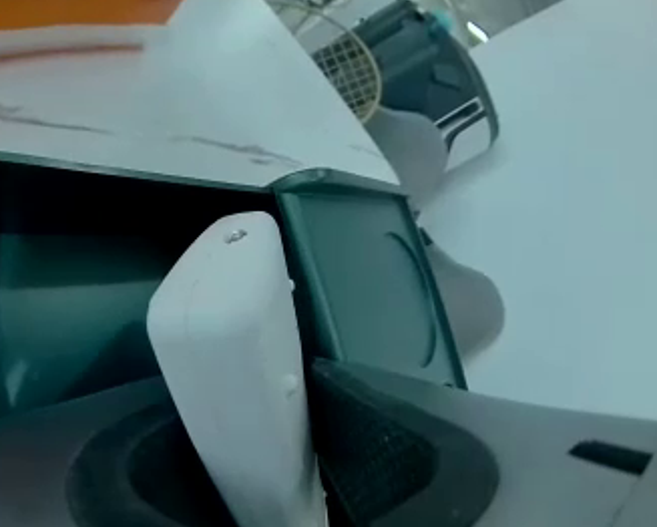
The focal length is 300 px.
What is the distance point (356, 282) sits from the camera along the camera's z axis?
0.453 ft

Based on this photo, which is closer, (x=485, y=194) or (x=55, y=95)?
(x=55, y=95)

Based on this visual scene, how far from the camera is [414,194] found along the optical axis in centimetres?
118.7

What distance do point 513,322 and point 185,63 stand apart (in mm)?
1310

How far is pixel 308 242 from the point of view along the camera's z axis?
0.116 meters

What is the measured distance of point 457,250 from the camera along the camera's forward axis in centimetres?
139.4

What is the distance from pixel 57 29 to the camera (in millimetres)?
77

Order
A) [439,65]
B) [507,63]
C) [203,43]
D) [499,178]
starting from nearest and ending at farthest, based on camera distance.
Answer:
[203,43]
[439,65]
[499,178]
[507,63]

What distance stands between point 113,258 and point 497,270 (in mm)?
1401

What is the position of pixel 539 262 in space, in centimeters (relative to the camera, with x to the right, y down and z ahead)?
(86.4, 2.0, 117.2)

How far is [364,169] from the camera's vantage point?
41.0 centimetres

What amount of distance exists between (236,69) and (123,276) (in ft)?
0.671

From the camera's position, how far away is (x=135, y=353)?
10.7 cm

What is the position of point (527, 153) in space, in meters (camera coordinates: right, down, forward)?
(1.053, -0.523, 1.423)

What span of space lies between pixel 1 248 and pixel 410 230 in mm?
233

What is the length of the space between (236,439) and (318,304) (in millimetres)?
56

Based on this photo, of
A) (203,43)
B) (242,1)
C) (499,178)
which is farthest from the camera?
(499,178)

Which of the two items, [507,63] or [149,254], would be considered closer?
[149,254]

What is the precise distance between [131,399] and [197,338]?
30 mm

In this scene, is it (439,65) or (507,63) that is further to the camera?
(507,63)

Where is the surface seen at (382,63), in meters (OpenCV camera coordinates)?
(0.276, -0.879, 1.192)

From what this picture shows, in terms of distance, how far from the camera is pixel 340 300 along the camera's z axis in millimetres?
123

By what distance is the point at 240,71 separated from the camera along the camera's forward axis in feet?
0.727
